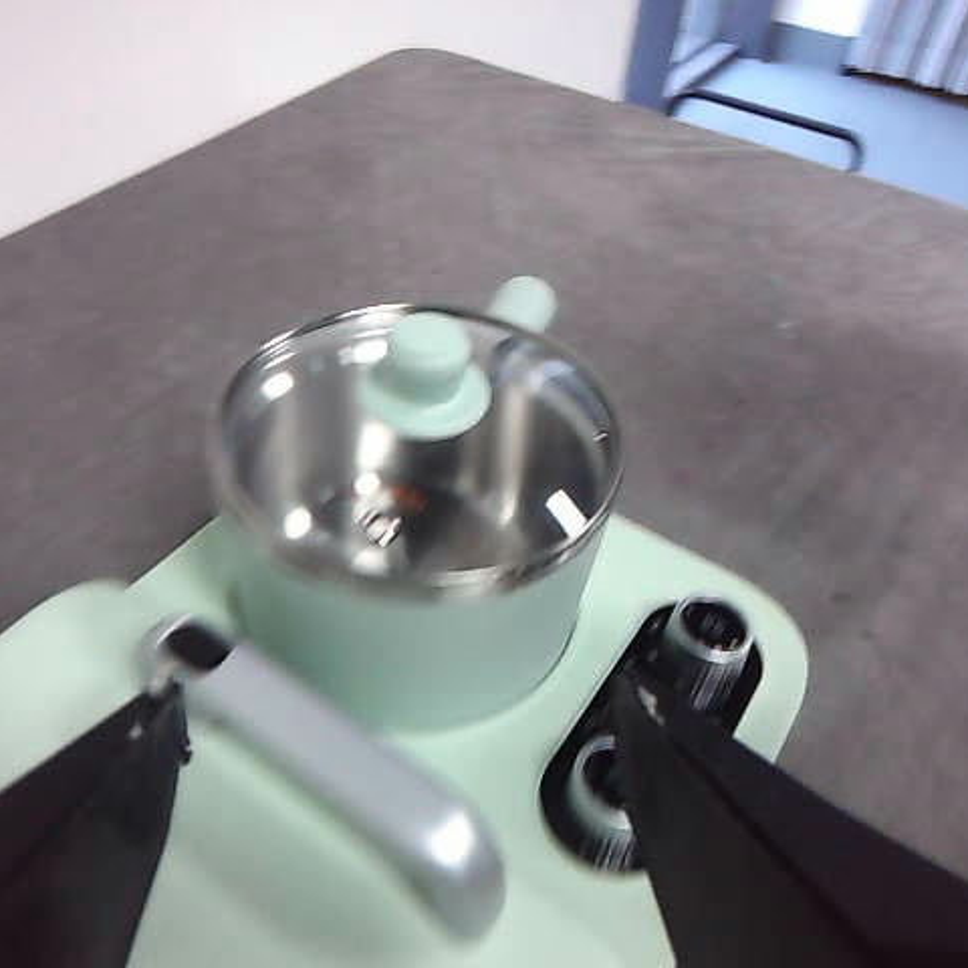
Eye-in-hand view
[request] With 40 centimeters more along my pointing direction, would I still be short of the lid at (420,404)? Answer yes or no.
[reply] no
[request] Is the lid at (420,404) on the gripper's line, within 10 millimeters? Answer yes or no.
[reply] no
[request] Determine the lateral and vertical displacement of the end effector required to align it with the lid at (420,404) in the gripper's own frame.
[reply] 0.7 centimeters to the right, 2.0 centimeters down
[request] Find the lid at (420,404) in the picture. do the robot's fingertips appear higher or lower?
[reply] lower
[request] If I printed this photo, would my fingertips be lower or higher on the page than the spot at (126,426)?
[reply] lower
